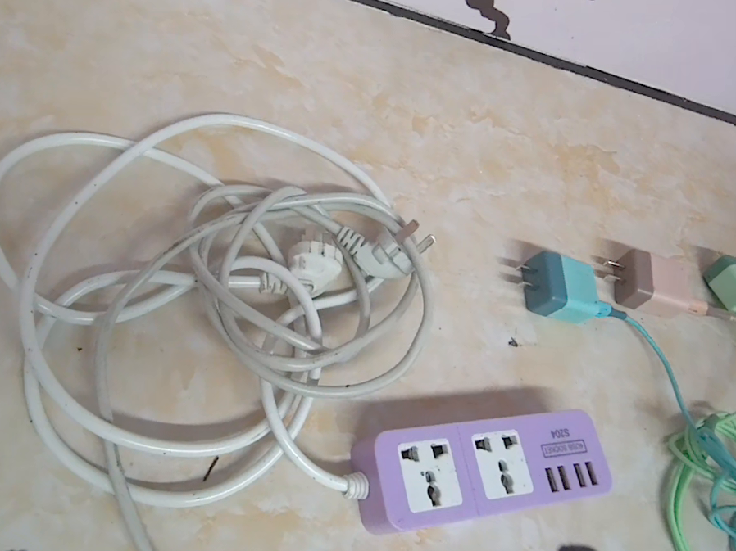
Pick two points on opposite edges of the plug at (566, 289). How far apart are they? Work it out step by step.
True size ≈ 4.5 cm
Edges: (558, 319), (576, 259)
Size in the image = √((576 - 558)² + (319 - 259)²) = 63 px
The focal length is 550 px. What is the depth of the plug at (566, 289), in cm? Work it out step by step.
Distance from the camera = focal length · true size / size in the image = 550 · 4.5 / 63 = 39.3 cm
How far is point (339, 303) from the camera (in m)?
0.36
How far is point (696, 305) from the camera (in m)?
0.43
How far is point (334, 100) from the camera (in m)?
0.44
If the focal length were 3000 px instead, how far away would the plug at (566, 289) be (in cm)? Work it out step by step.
Distance from the camera = focal length · true size / size in the image = 3000 · 4.5 / 63 = 214.3 cm
